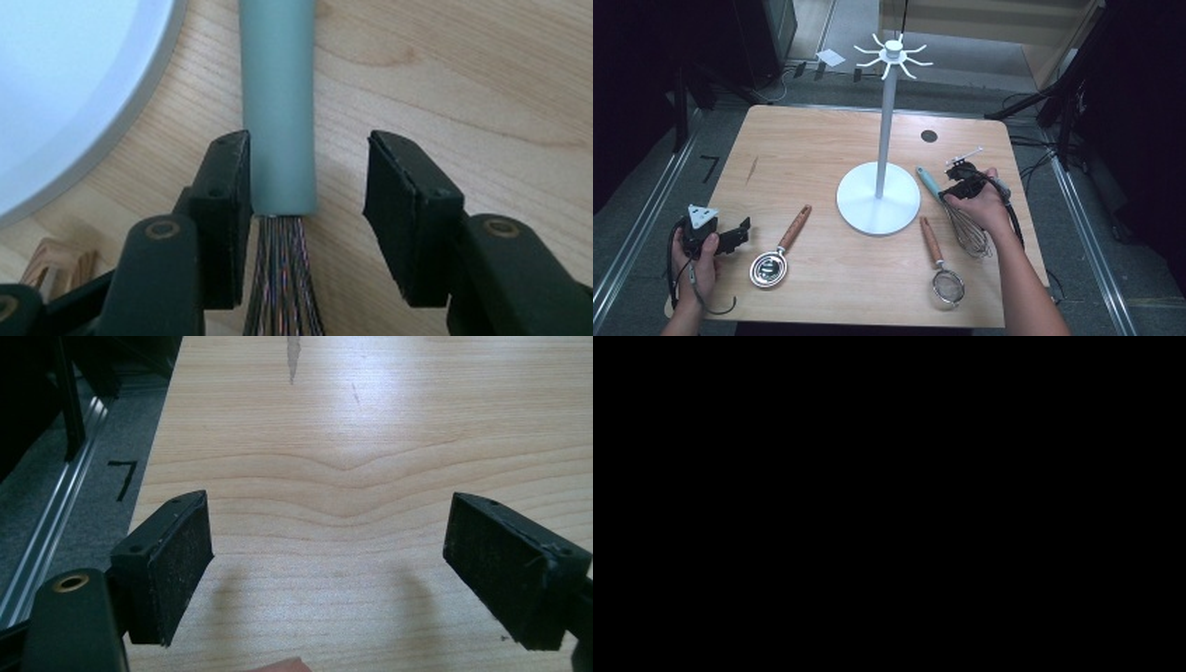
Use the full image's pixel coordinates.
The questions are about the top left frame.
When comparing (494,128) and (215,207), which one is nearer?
(215,207)

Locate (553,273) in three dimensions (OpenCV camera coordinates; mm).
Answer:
(38, 16, 61)

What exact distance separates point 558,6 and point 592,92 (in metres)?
0.032

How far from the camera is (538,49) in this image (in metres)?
0.141

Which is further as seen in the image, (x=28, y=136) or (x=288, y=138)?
(x=28, y=136)

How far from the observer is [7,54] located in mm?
129

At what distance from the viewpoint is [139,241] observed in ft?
0.219

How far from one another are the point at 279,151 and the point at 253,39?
0.098 ft

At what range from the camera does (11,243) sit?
134 millimetres

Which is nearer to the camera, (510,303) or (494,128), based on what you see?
(510,303)

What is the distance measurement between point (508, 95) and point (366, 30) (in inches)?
2.14

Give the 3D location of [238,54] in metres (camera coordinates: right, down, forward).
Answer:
(-0.021, -0.040, 0.140)

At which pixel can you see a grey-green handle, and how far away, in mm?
[279,69], 100 mm

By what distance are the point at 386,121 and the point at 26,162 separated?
0.118 meters

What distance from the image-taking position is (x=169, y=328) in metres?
0.052

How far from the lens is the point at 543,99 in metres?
0.140

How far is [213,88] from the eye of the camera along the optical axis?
0.139 m

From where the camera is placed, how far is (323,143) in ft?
0.452
